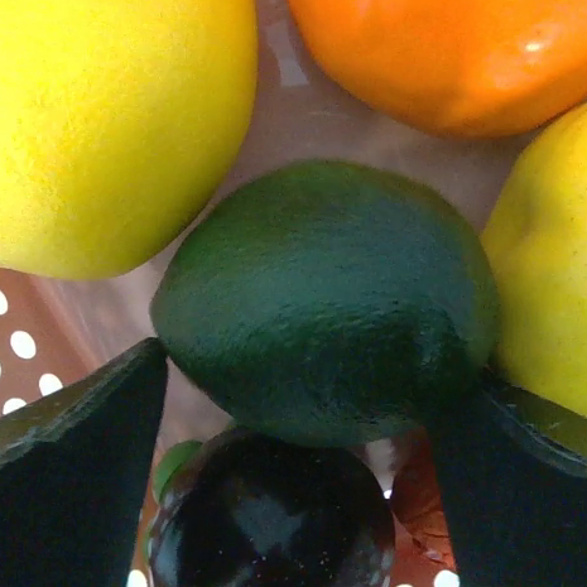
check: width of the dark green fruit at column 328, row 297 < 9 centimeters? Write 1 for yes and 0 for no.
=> 1
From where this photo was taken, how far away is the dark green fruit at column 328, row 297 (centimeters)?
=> about 9 centimeters
